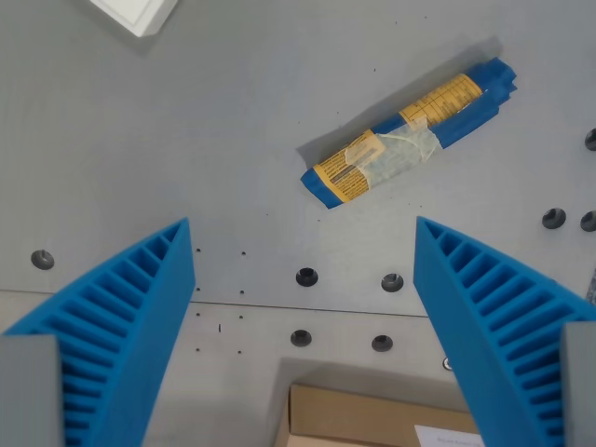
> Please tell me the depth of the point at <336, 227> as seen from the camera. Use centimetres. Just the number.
44.2
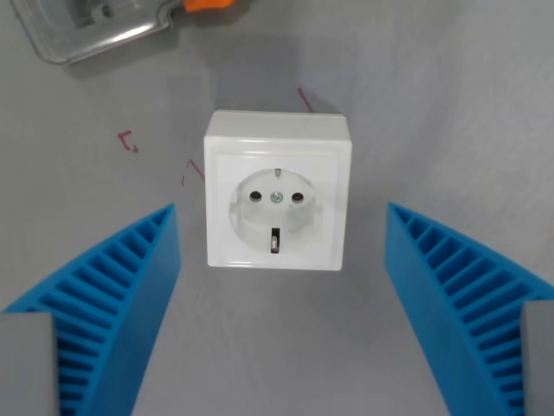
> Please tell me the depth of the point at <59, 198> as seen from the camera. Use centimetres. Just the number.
27.3
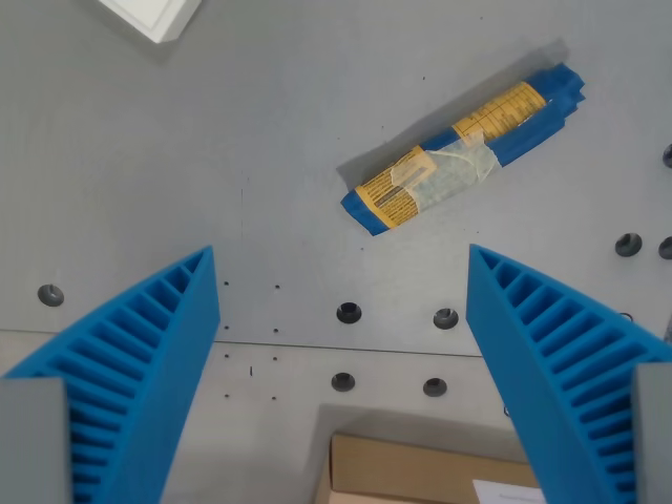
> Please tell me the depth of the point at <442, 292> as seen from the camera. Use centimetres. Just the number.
45.3
